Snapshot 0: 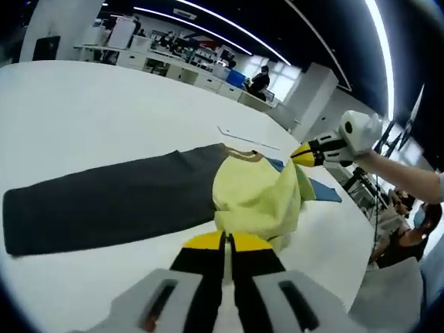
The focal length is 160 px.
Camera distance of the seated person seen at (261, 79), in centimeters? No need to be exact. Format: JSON {"result_cm": 313}
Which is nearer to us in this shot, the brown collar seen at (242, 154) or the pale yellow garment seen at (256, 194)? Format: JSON {"result": "pale yellow garment"}
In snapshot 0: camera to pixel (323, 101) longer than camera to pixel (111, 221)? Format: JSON {"result": true}
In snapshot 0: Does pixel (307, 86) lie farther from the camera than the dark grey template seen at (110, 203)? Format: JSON {"result": true}
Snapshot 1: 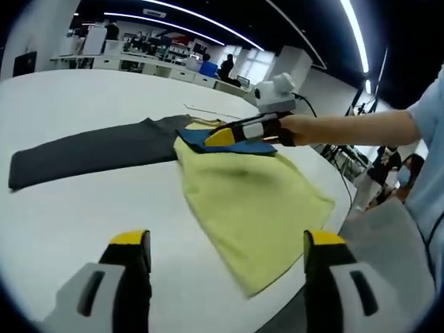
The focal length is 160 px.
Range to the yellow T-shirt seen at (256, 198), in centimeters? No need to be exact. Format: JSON {"result_cm": 27}
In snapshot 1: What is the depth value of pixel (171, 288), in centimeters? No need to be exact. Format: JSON {"result_cm": 12}
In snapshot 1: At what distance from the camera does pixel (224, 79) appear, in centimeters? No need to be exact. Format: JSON {"result_cm": 274}
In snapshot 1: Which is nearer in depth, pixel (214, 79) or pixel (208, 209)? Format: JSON {"result": "pixel (208, 209)"}
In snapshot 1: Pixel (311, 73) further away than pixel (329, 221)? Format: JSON {"result": true}
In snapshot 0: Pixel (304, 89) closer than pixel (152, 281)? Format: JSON {"result": false}
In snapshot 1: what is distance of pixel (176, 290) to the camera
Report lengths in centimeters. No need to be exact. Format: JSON {"result_cm": 12}
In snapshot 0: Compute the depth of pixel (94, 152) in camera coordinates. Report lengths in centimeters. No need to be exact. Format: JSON {"result_cm": 21}
